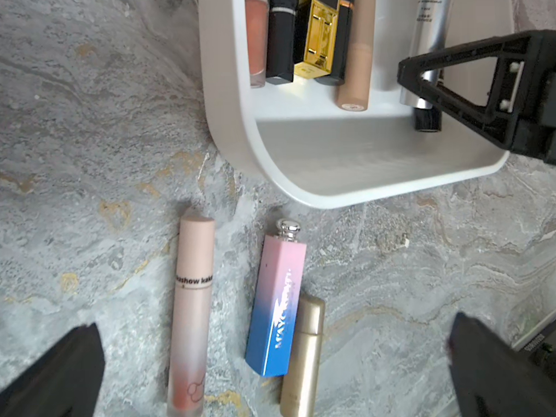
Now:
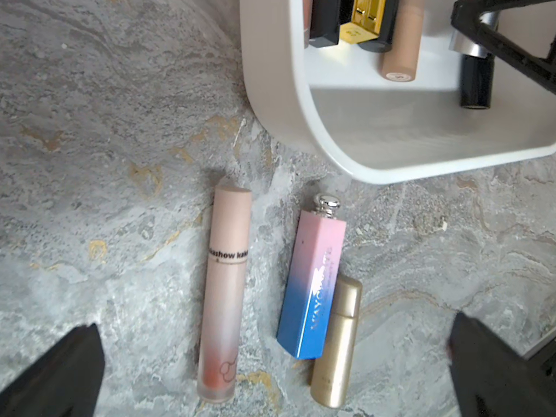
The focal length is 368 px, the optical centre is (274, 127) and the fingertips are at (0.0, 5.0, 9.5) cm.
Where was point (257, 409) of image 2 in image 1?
out of view
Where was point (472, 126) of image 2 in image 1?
[427, 148]
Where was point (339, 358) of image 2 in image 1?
[305, 374]
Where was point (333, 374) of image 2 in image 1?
[300, 390]
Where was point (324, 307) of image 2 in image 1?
[288, 326]
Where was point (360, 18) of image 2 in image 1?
[312, 57]
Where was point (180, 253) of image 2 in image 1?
[148, 281]
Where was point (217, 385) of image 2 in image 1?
[186, 406]
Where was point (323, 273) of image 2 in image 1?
[287, 293]
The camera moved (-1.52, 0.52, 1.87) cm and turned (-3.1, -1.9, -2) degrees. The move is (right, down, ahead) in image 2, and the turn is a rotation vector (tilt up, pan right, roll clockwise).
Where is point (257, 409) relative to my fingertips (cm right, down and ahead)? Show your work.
Same point in image 1: out of view, so can't triangulate
Estimated depth: about 19.8 cm
Right of the camera: about -0.9 cm
Down from the camera: about 14.2 cm
From the fingertips = (right, down, depth) - fingertips = (-0.9, 14.2, 19.8) - (0.0, 5.0, 9.5) = (-0.9, 9.2, 10.3) cm
Would closing now pinch that exact spot? no
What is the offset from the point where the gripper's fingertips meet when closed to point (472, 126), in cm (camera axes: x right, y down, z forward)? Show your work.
Same point in image 1: (427, 148)
Lens distortion: small
With the camera's turn undone = (427, 148) rotated by (3.1, 1.9, 2) degrees = (441, 134)
Disparity in x = 441 - 472 = -31 px
Pixels from centre = 441 - 274 = 167 px
Depth = (focal length * move right - pixels from centre * move ahead) / disparity = (368 * (-1.52) - 167 * 1.87) / (-31) = (-559.36 - 312.29) / (-31) = -871.65 / (-31) = 28.1 cm
Right of the camera = (x - centre x) * depth / focal length = (472 - 274) * 28.1 / 368 = 15.1 cm
Down from the camera = (y - centre y) * depth / focal length = (126 - 127) * 28.1 / 368 = -0.1 cm
From the fingertips = (right, down, depth) - fingertips = (15.1, -0.1, 28.1) - (0.0, 5.0, 9.5) = (15.1, -5.1, 18.6) cm
Would closing now pinch that exact spot? no
